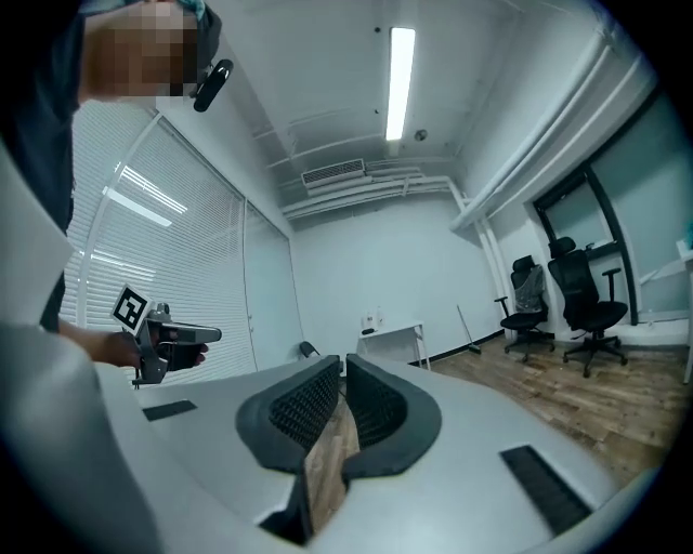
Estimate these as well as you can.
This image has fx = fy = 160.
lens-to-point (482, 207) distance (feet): 6.0
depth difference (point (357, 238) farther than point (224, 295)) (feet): 5.6
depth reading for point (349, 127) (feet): 6.3
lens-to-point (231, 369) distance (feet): 2.9
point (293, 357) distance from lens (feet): 6.0
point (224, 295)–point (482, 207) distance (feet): 10.4
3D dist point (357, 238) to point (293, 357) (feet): 6.8
